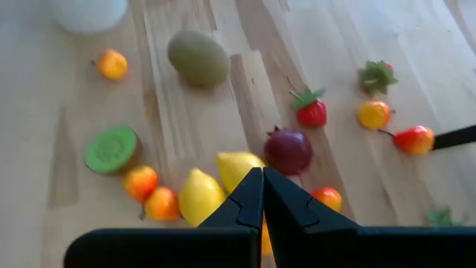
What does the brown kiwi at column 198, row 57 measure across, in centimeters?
6.8

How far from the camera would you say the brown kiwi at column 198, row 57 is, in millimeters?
247

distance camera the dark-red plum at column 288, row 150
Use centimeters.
22.4

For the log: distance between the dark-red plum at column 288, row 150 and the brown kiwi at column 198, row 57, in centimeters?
13.0

